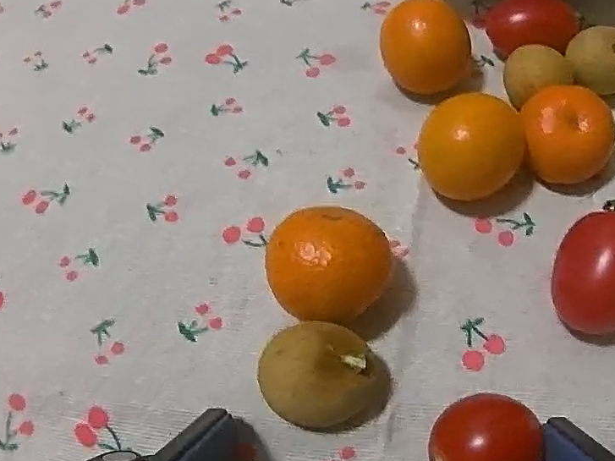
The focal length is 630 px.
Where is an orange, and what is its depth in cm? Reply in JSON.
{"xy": [327, 264], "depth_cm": 16.2}
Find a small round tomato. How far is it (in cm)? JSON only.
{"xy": [484, 450], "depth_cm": 14.3}
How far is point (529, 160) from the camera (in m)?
0.20
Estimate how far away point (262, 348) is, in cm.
17.8
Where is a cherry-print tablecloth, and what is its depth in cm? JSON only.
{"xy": [57, 118], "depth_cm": 22.1}
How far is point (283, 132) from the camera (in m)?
0.22
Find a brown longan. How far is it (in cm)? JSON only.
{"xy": [323, 374], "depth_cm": 15.1}
